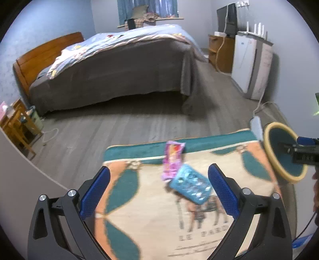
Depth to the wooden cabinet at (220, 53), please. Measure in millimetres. 1145 millimetres
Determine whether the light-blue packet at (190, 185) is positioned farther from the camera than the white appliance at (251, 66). No
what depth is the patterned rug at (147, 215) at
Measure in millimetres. 233 millimetres
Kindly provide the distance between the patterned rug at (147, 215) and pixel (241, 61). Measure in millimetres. 1285 millimetres
